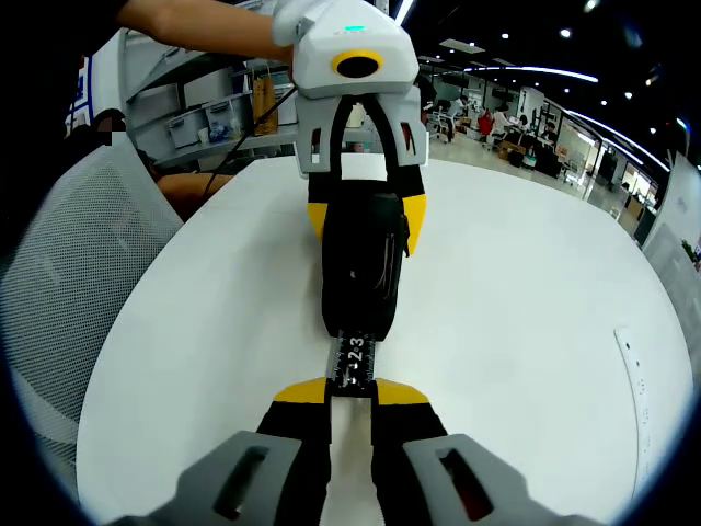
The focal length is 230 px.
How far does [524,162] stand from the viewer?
10.206ft

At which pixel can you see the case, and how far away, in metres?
(362, 258), 0.120 metres

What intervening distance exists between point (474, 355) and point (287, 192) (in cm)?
31.5

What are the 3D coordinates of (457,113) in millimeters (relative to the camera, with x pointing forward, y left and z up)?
(3745, -2205, 3392)

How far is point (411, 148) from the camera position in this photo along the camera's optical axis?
0.15m

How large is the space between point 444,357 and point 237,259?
20.9 centimetres

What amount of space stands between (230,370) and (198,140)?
1.57 m

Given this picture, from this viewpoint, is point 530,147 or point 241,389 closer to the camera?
point 241,389

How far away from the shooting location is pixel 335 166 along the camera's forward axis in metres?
0.16

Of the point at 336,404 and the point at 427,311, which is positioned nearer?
the point at 336,404

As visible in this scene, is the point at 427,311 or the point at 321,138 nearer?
the point at 321,138

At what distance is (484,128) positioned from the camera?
3639 mm

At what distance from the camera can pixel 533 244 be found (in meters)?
0.24

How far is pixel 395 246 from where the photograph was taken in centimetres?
12.0

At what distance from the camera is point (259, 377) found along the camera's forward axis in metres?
0.13

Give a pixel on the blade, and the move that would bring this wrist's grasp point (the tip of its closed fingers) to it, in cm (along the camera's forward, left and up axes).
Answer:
[355, 359], offset (0.0, 0.3, 1.2)

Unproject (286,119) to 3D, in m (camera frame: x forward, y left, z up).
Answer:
(0.977, 0.352, 0.787)

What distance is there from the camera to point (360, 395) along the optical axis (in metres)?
0.11

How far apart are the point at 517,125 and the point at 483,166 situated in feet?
6.63
